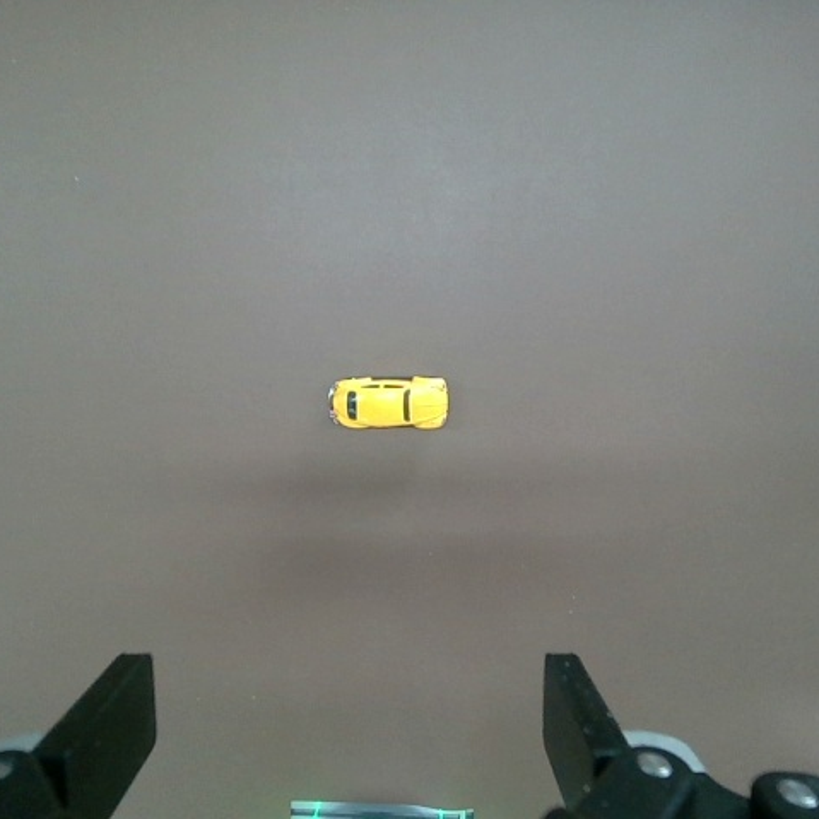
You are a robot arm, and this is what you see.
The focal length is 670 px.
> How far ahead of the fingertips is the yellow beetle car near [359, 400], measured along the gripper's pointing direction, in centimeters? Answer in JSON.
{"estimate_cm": 44}
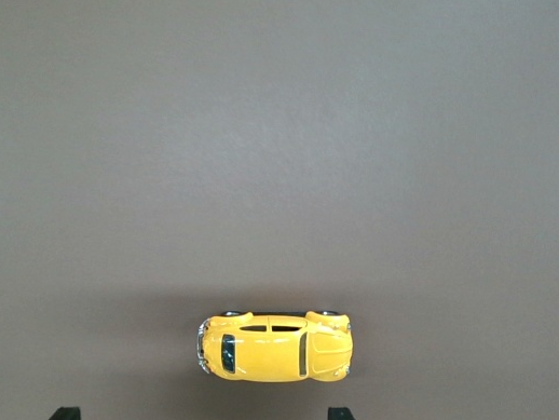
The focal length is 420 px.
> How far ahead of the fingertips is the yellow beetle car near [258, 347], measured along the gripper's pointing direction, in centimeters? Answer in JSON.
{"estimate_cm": 12}
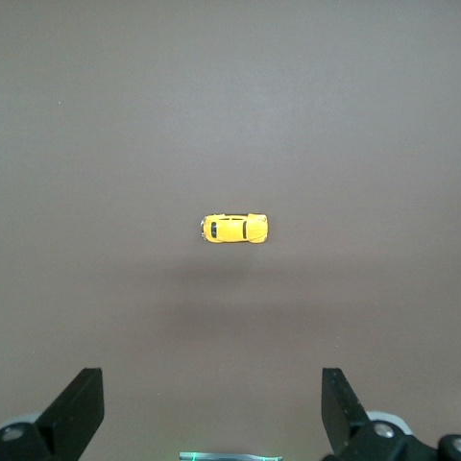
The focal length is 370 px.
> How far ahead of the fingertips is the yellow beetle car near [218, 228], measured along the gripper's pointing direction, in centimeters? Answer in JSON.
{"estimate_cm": 44}
